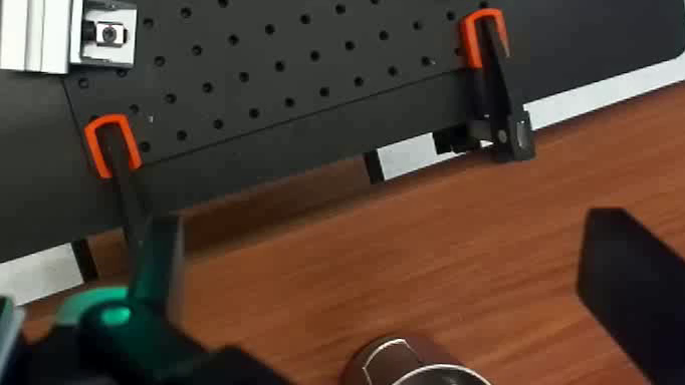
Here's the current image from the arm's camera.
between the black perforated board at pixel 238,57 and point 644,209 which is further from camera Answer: point 644,209
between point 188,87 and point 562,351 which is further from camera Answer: point 562,351
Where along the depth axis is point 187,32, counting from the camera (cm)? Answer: 47.7
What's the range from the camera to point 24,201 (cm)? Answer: 47.1
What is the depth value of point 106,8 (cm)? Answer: 45.6
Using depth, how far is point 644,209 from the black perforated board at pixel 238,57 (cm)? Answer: 33.0
